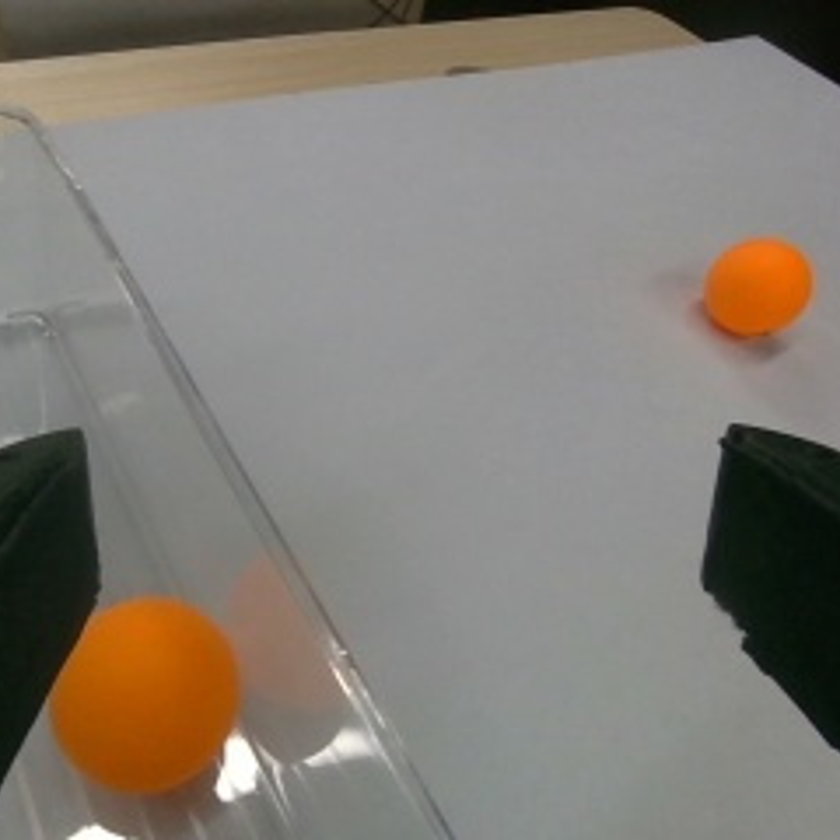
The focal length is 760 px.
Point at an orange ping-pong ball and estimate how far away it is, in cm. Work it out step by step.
Pixel: (148, 687)
Opposite edges: (104, 784), (192, 609)
Size in pixels = sqrt((192 - 104)^2 + (784 - 609)^2) = 196 px
Actual size: about 3.9 cm
Distance = focal length * actual size / size in pixels = 760 * 3.9 / 196 = 15.1 cm
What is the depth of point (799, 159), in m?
0.446
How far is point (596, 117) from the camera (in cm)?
43.8
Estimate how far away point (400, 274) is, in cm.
31.6
